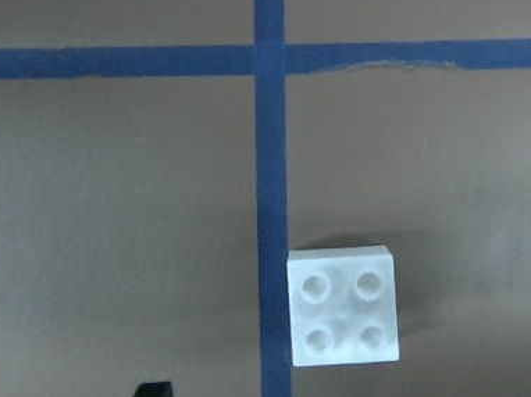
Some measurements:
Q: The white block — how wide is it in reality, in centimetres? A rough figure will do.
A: 3 centimeters
